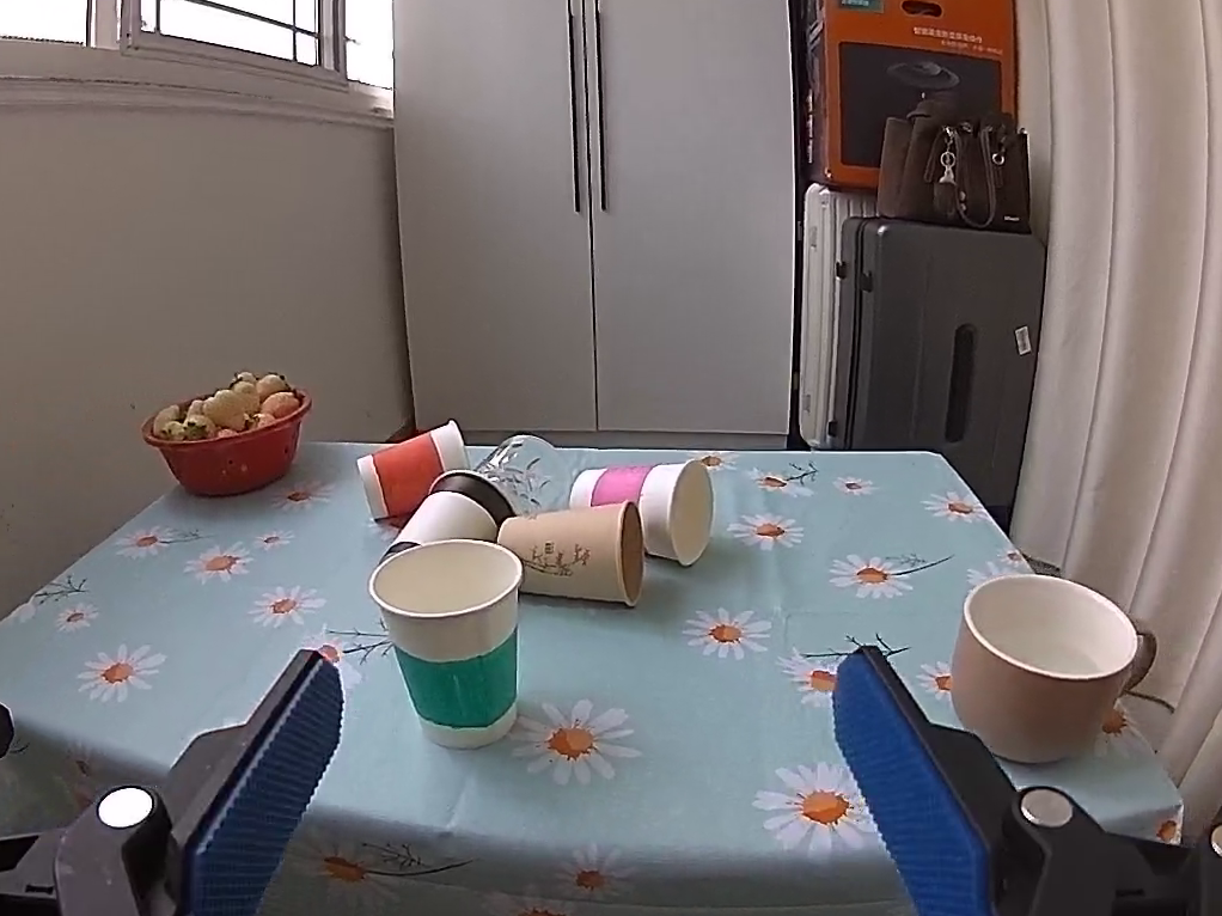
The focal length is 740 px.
Prompt: Range to the teal-sleeved paper cup at (x=441, y=617)? Reply in plain English.
Response: It's 321 millimetres away.

Prompt: Measure longest side of the teal-sleeved paper cup at (x=441, y=617). Reply in plain English.
Response: About 106 millimetres, I think.

Prompt: Distance of the beige cup at (x=1045, y=623) relative to the teal-sleeved paper cup at (x=441, y=617)? Reply in plain English.
Response: I'd say 323 millimetres.

Prompt: From this photo, how wide is the teal-sleeved paper cup at (x=441, y=617)? Reply in plain English.
Response: Around 61 millimetres across.

